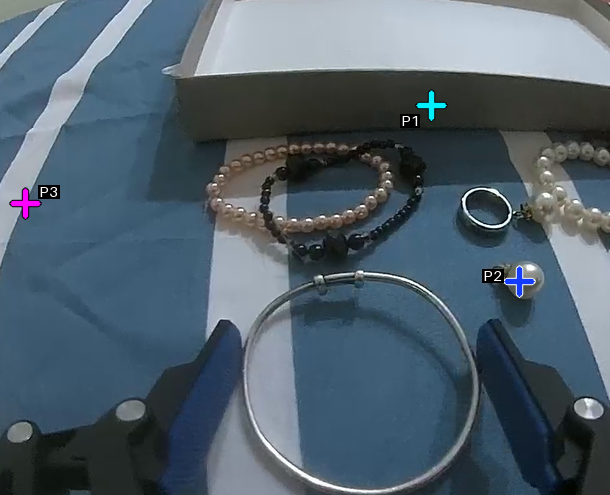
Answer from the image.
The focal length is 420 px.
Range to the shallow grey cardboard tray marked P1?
165 millimeters
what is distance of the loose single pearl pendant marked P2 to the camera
124 millimeters
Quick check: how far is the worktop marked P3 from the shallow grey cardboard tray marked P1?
192 millimeters
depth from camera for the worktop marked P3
164 millimeters
